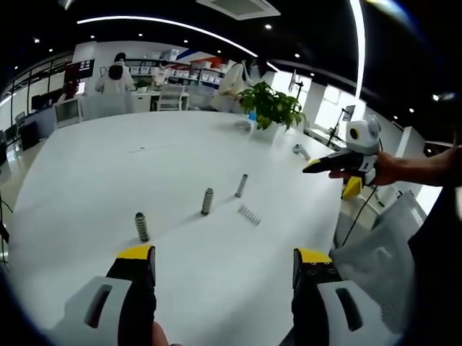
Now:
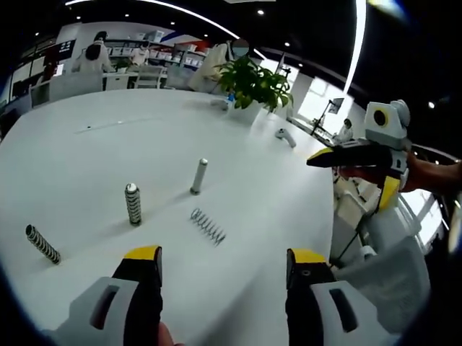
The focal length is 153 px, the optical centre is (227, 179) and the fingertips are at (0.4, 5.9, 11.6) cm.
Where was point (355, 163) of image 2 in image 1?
[338, 168]
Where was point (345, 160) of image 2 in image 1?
[330, 167]
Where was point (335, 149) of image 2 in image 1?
[322, 160]
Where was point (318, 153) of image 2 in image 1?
[311, 164]
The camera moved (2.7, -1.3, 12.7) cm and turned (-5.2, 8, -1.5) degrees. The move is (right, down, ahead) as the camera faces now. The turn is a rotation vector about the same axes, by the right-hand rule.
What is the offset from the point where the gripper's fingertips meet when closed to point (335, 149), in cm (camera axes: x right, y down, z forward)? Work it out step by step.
Match in image 1: (322, 160)
Lens distortion: too large to triangulate
Depth: about 18.8 cm
Right of the camera: about 16.5 cm
Down from the camera: about -4.6 cm
From the fingertips = (right, down, depth) - fingertips = (16.5, -4.6, 18.8) - (0.4, 5.9, 11.6) = (16.1, -10.5, 7.2) cm
Between the fingers? no
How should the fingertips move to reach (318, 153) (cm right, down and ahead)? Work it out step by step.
Match in image 1: (311, 164)
Lens distortion: too large to triangulate
Depth: about 19.7 cm
Right of the camera: about 13.7 cm
Down from the camera: about -3.9 cm
From the fingertips = (right, down, depth) - fingertips = (13.7, -3.9, 19.7) - (0.4, 5.9, 11.6) = (13.3, -9.8, 8.1) cm
Between the fingers? no
